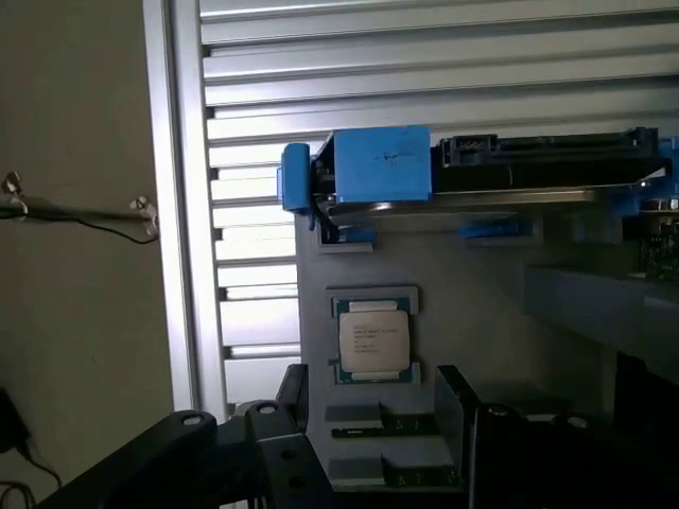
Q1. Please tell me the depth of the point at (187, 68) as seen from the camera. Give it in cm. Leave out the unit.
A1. 27.1

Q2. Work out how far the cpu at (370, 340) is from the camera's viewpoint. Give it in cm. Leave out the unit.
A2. 25.4

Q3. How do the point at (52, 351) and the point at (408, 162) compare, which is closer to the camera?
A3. point at (408, 162)

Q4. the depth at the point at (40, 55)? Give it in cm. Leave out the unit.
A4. 115.2

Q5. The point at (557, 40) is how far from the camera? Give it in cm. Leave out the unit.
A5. 26.2

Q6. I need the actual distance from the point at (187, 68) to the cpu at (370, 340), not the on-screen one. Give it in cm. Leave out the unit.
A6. 21.2

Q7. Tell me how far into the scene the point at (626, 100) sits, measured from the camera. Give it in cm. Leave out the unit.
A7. 26.3

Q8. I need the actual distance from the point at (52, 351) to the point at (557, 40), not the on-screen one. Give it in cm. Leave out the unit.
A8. 138.7

